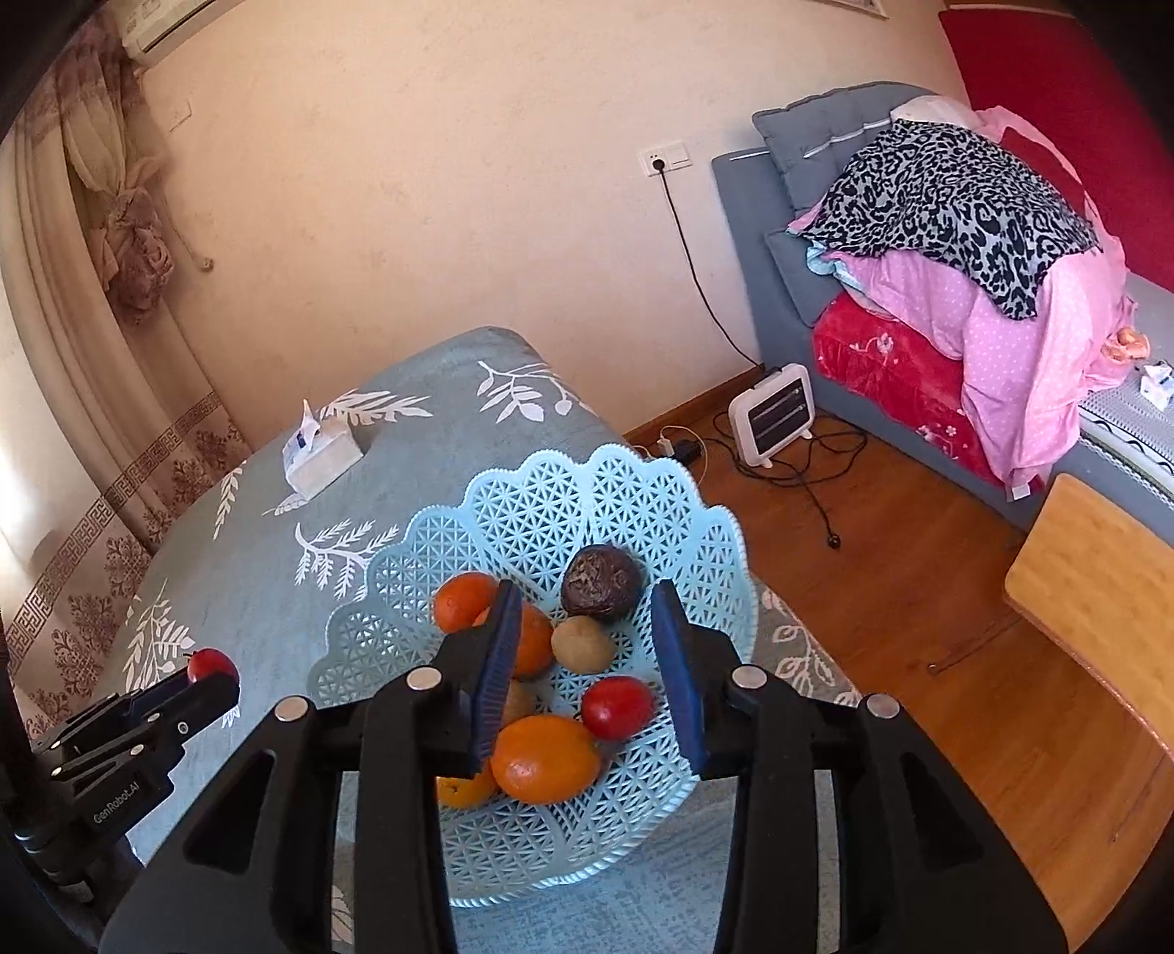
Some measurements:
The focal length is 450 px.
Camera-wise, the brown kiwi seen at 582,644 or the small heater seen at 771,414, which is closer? the brown kiwi
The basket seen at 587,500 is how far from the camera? around 23.5 cm
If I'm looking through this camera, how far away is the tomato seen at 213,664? around 14.2 cm
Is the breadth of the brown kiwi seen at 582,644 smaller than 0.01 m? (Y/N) N
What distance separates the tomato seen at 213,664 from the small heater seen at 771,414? around 134.5 cm
